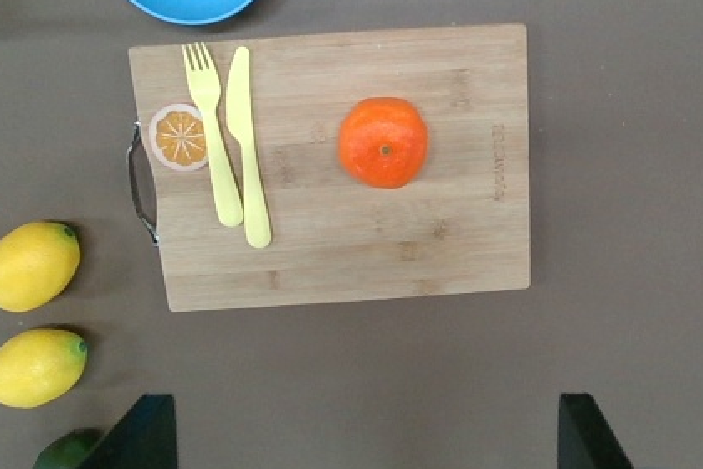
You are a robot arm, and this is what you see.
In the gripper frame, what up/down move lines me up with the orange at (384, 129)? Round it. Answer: 6 cm up
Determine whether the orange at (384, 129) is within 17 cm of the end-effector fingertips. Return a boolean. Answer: False
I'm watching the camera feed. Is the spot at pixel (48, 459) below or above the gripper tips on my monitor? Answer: Below
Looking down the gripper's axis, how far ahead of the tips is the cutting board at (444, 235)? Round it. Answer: 41 cm
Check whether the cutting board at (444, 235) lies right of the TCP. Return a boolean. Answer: True
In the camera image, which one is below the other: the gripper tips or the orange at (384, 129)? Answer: The gripper tips
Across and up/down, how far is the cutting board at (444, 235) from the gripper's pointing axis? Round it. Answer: 4 cm right, 4 cm down
